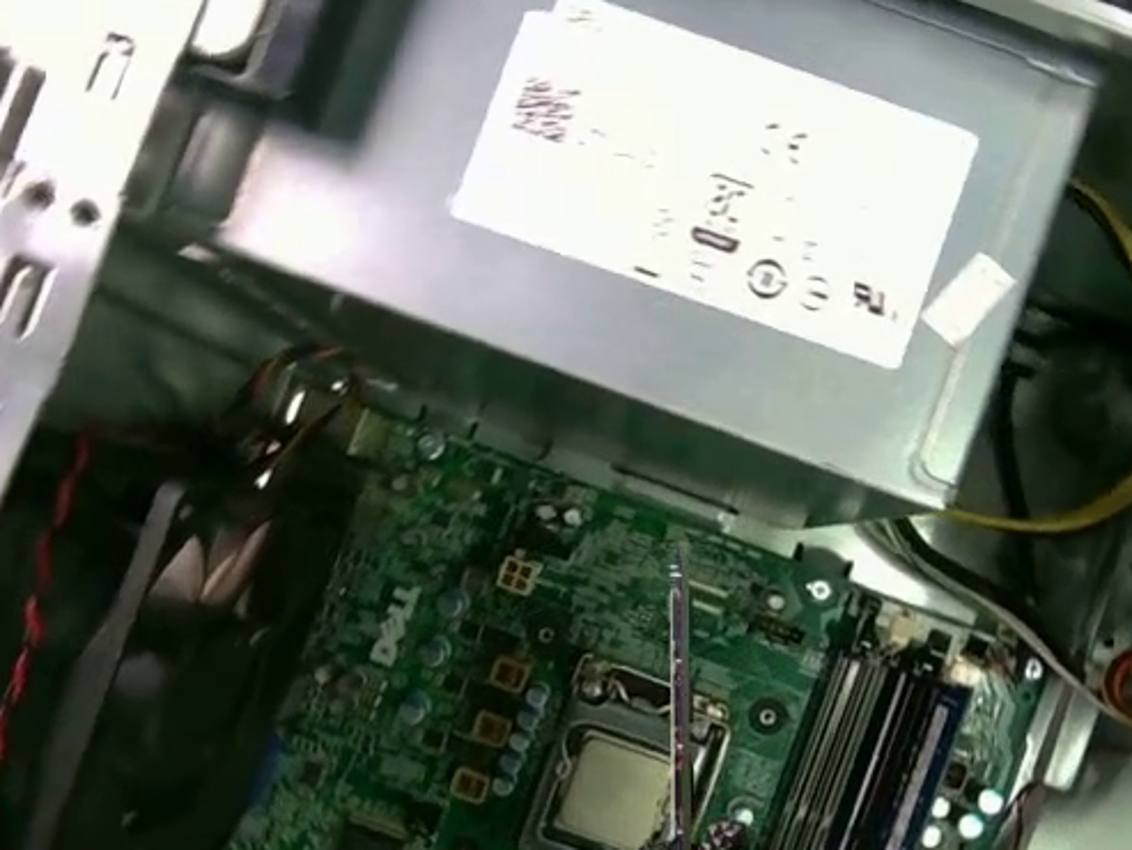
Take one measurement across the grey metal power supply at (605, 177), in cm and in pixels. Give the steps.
True span: about 11.8 cm
Opposite edges: (338, 87), (1012, 316)
Span in pixels = sqrt((1012 - 338)^2 + (316 - 87)^2) = 712 px
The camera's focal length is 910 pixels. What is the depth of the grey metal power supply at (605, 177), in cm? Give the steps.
Depth = focal length * true span / span in pixels = 910 * 11.8 / 712 = 15.1 cm
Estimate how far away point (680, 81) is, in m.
0.151
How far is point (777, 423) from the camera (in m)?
0.150
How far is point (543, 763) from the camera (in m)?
0.287
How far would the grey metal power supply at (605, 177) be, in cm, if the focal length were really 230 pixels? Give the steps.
Depth = focal length * true span / span in pixels = 230 * 11.8 / 712 = 3.8 cm
